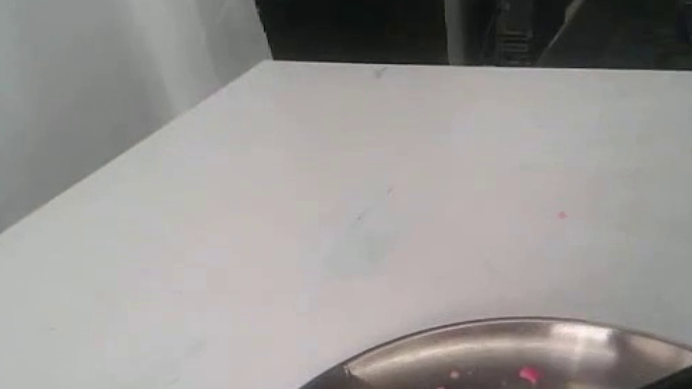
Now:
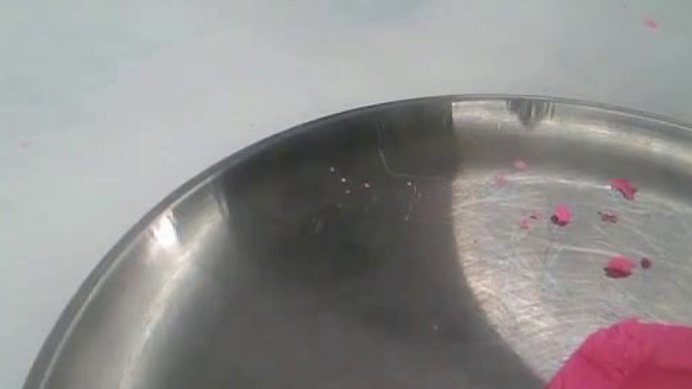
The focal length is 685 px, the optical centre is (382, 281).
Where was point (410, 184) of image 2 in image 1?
out of view
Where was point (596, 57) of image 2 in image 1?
[518, 259]
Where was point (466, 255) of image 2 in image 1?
out of view
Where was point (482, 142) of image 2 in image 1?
[423, 365]
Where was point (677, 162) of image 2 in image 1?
[563, 348]
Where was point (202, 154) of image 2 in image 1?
out of view
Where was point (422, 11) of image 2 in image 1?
[388, 255]
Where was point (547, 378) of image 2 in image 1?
out of view
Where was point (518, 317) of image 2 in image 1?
out of view
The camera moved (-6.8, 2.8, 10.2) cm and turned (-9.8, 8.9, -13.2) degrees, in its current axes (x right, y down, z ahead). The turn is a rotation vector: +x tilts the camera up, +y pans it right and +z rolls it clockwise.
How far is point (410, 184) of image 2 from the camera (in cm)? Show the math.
In image 1: out of view, so can't triangulate
Estimated depth ≈ 21.5 cm
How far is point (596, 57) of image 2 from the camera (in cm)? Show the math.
In image 1: (518, 259)
Lens distortion: small
Without the rotation = (518, 259) rotated by (9.8, -8.9, 13.2) degrees = (427, 162)
Parallax in x = 427 - 596 = -169 px
Pixels from centre = 427 - 382 = 45 px
Depth = (focal length · move right - pixels from centre · move ahead) / parallax = (685 · (-6.8) - 45 · 10.2) / (-169) = (-4658 - 459) / (-169) = -5117 / (-169) = 30.3 cm
